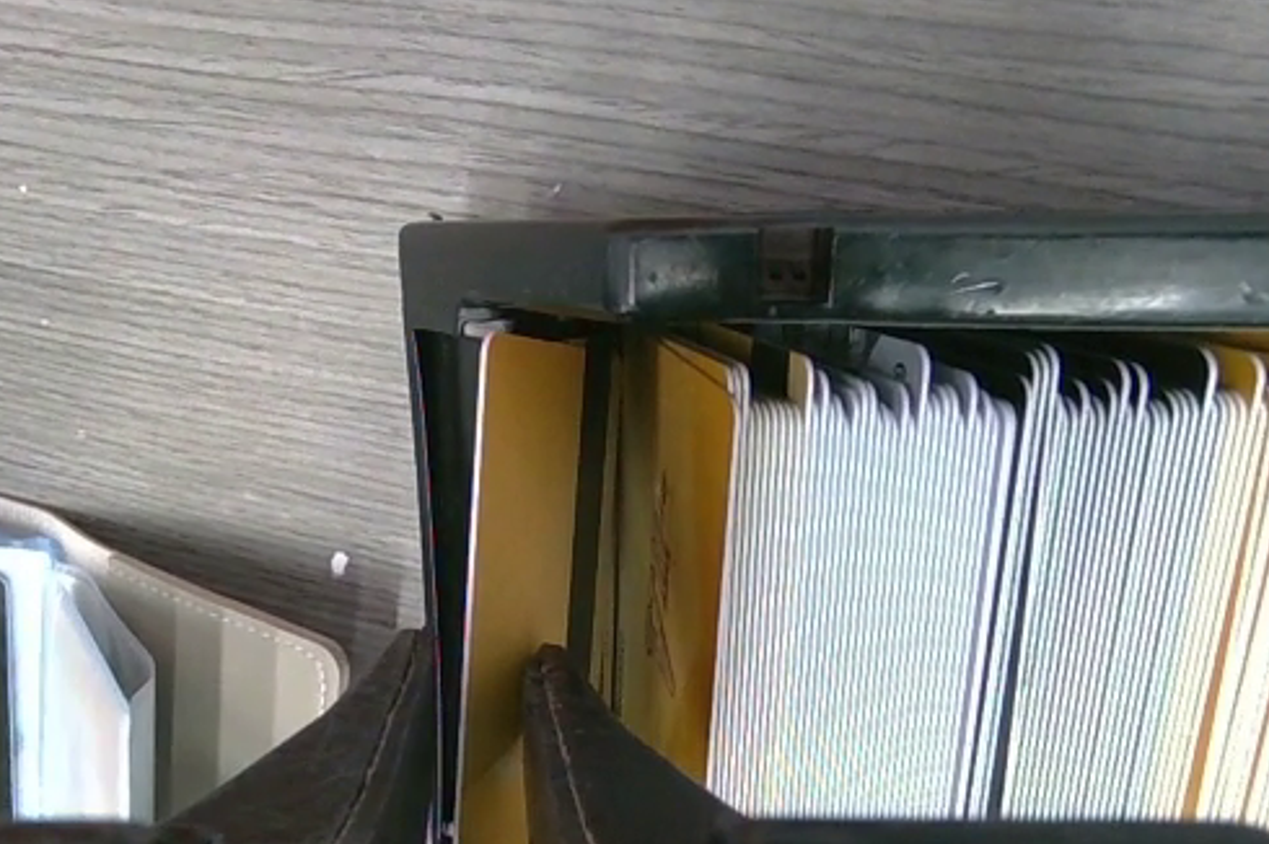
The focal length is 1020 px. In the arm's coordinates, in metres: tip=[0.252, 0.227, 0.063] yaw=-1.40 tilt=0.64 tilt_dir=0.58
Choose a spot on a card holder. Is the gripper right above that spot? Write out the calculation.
Card holder: at (244, 679)
Spot straight below the gripper: (551, 562)
Offset right in the image ≈ -0.067 m
Offset up in the image ≈ -0.033 m
Image right, in the arm's axes = (cos(yaw), sin(yaw)) = (cos(-1.40), sin(-1.40)) = (0.170, -0.985)
Image up, in the arm's axes = (-sin(yaw), cos(yaw)) = (0.985, 0.170)
Move = offset right × image right + offset up × image up = -0.067 × (0.170, -0.985) + (-0.033) × (0.985, 0.170) = (-0.044, 0.060) m
Goal = tip + move = (0.252, 0.227) + (-0.044, 0.060) = (0.208, 0.287) m
Distance to move = √((-0.044)² + 0.060²) = 0.074 m
Lined up (within 0.02 m)? 0.074 ≥ 0.02, so no
